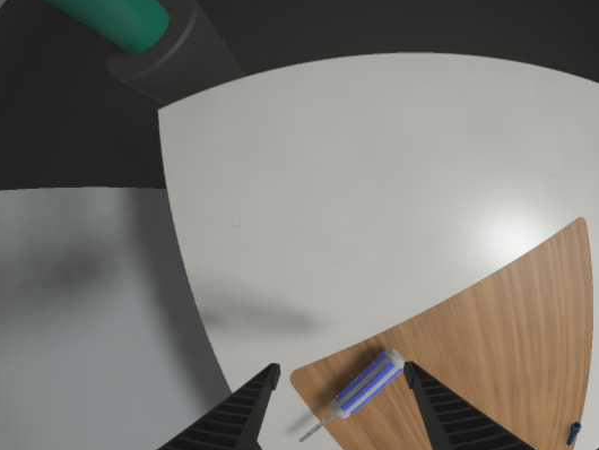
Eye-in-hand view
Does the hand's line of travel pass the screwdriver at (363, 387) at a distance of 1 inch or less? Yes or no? no
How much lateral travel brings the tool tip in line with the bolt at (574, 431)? right 14.1 inches
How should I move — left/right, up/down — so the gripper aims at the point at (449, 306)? right 3.3 inches, up 0.7 inches
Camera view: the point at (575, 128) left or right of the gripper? right
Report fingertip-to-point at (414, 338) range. 3.1 inches
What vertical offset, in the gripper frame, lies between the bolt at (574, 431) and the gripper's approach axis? down 8.4 inches
